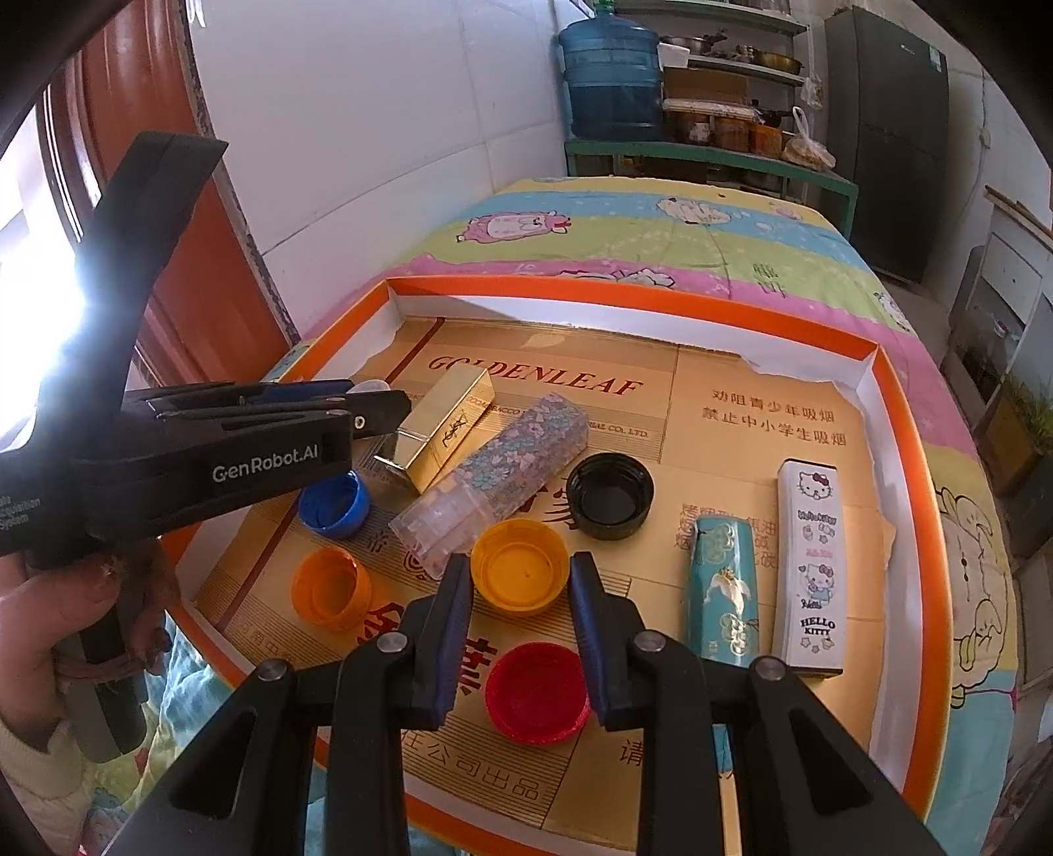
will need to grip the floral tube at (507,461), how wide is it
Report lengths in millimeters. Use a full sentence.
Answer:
The physical width of the floral tube at (507,461) comes out to 25mm.
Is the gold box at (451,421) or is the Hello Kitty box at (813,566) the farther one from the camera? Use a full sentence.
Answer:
Of the two, the gold box at (451,421) and the Hello Kitty box at (813,566), the farther is the gold box.
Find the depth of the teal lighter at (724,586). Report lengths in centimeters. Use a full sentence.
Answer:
The range from the camera to the teal lighter at (724,586) is 10.7cm.
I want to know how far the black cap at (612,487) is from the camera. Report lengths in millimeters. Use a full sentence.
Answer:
The camera sees the black cap at (612,487) at a depth of 140mm.
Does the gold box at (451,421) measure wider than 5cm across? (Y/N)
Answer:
N
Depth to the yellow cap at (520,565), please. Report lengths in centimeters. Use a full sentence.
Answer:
In this image, the depth of the yellow cap at (520,565) is roughly 12.4cm.
